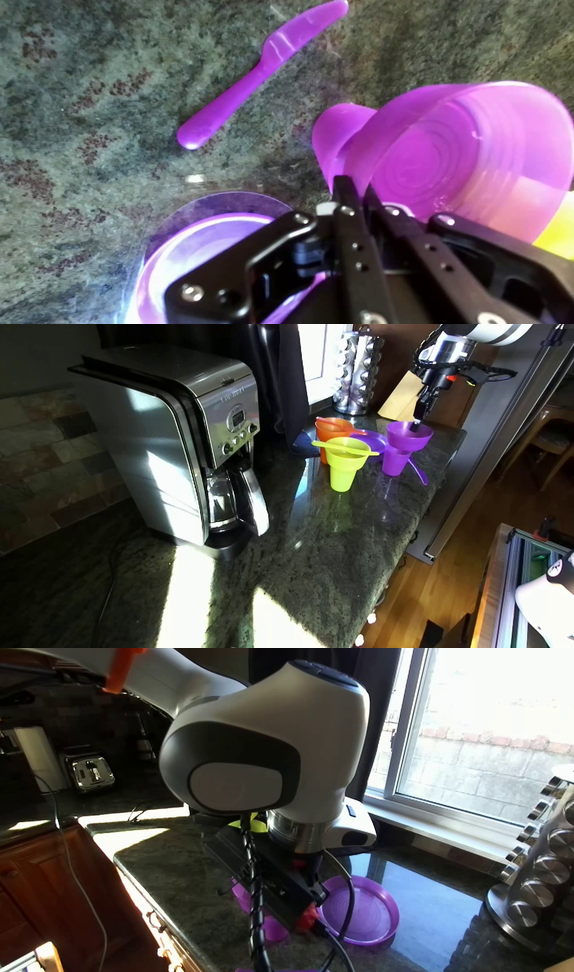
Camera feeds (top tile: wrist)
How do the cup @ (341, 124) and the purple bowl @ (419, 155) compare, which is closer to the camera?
The purple bowl
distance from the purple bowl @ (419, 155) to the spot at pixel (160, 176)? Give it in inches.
8.2 in
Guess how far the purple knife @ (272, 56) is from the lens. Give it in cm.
26.1 cm
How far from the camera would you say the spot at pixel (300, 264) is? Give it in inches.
4.8 in
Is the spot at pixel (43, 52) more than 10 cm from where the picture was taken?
Yes
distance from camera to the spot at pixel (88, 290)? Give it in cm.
31.4 cm
